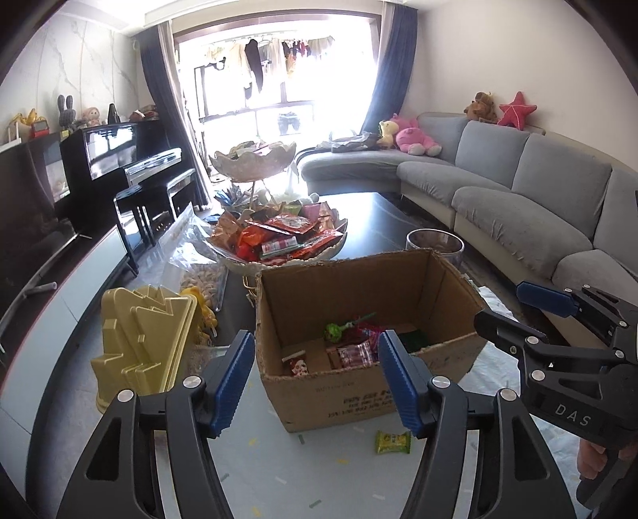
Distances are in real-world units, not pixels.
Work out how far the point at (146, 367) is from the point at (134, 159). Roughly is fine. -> Around 7 ft.
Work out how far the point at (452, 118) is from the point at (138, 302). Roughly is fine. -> Around 8 ft.
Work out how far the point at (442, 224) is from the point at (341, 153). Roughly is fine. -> Around 3 ft.
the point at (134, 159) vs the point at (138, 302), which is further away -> The point at (134, 159).
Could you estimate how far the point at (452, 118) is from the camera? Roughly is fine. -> Around 6 ft.
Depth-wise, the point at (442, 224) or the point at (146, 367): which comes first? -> The point at (146, 367).
